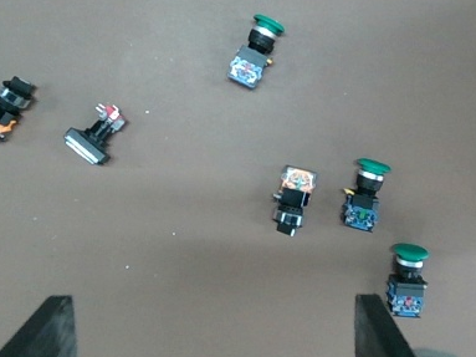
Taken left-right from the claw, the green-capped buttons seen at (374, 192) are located 16 cm to the right.
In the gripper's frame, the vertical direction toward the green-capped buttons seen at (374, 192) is down.
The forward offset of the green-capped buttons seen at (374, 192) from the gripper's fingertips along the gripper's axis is 37 cm.
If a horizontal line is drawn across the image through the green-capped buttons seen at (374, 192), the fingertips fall below it.
